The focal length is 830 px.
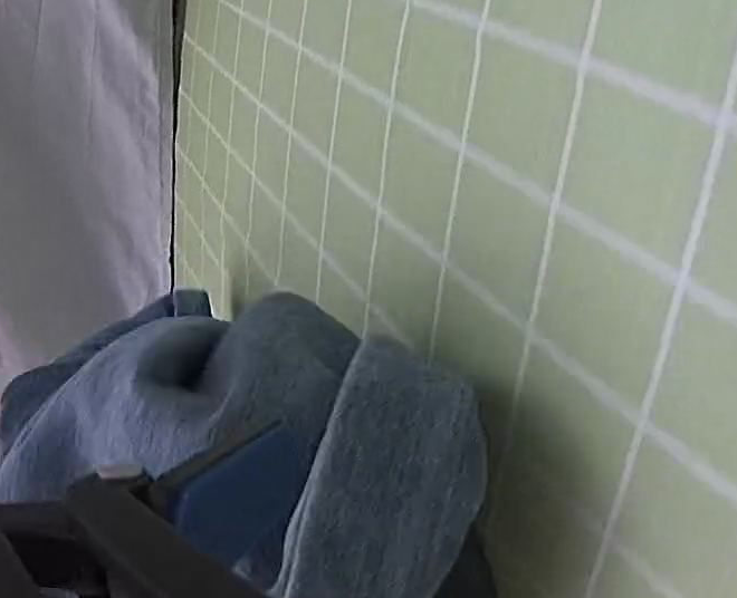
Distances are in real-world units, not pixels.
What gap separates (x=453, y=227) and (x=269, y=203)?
0.168 meters

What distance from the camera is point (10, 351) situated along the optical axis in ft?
1.997

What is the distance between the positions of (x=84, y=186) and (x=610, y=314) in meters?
0.482

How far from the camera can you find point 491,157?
232 millimetres

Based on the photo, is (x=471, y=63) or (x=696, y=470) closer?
(x=696, y=470)

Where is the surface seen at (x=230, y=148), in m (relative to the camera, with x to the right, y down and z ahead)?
(-0.078, -0.081, 0.455)

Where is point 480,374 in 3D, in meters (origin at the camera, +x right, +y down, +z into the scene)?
(0.034, 0.023, 0.252)

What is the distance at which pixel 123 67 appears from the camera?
21.37 inches

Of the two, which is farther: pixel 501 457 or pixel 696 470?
pixel 501 457

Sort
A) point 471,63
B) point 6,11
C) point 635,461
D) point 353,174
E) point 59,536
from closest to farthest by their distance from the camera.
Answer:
point 59,536 → point 635,461 → point 471,63 → point 353,174 → point 6,11

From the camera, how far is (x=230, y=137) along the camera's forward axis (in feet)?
1.487

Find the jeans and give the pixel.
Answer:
[370, 451]

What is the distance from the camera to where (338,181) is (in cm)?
32.9

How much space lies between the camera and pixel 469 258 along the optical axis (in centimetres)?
24.9

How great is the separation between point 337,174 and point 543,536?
0.163 meters

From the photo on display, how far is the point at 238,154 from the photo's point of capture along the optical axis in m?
0.446

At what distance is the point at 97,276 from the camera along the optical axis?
62.1cm

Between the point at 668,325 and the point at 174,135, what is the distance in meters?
0.467
